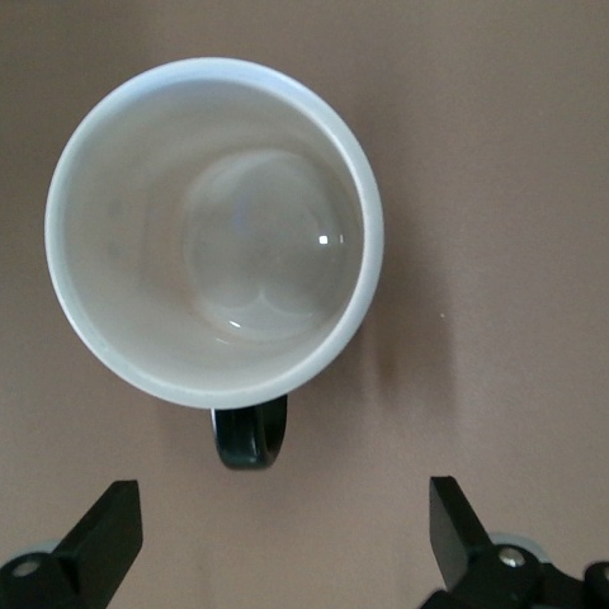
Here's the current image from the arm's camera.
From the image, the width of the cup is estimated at 3.8 inches.
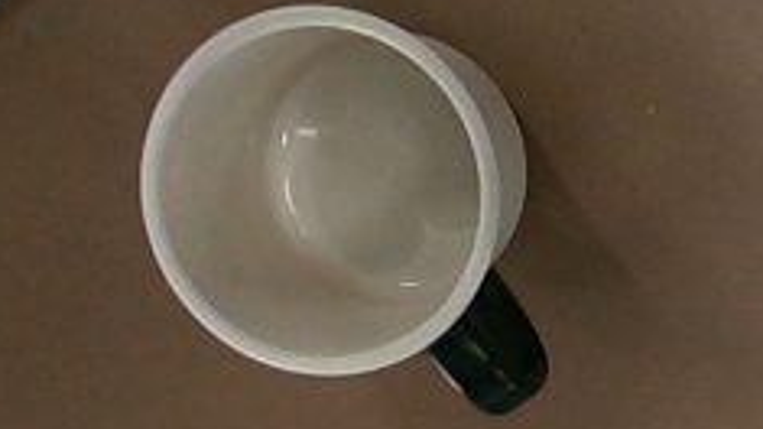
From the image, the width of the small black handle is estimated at 1.2 inches.
